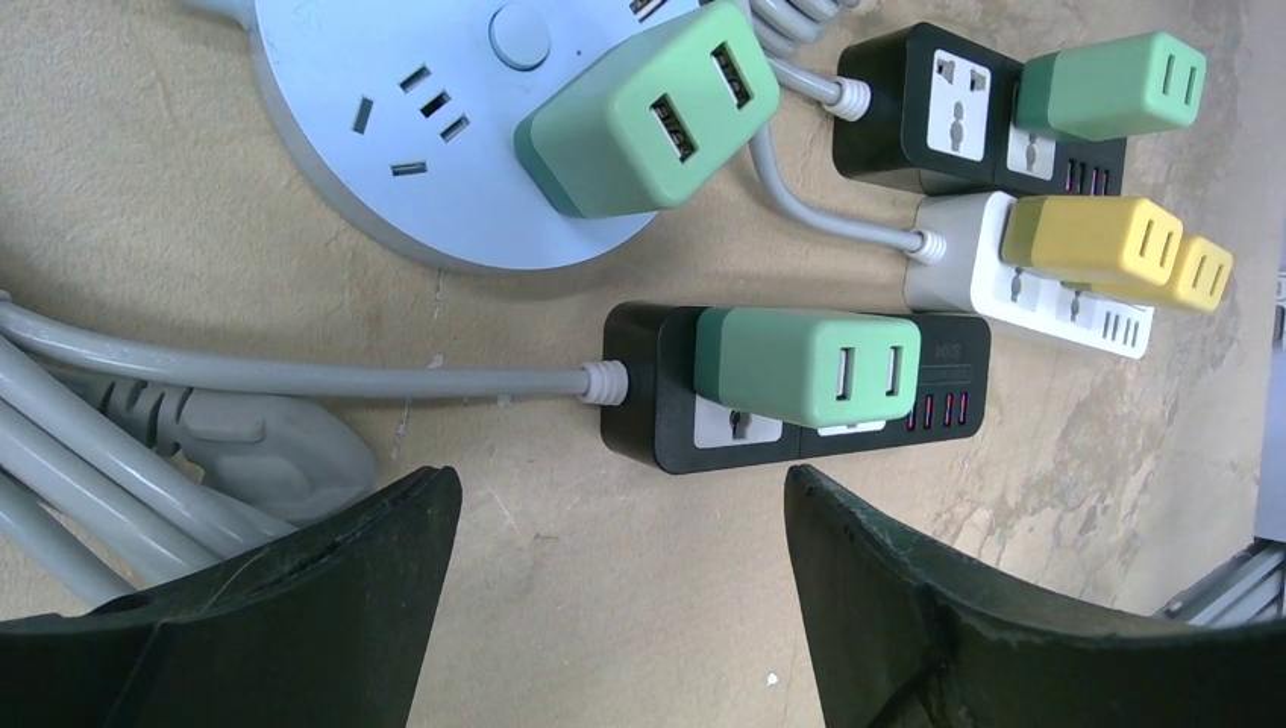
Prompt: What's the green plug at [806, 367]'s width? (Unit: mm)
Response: 26 mm

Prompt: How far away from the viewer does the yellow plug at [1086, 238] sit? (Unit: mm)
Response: 227 mm

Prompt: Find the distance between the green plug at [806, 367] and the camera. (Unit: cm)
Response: 14.9 cm

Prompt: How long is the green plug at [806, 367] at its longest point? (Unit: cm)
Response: 5.7 cm

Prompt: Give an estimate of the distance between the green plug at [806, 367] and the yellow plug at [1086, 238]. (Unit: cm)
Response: 14.9 cm

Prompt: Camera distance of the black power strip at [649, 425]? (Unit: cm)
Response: 18.2 cm

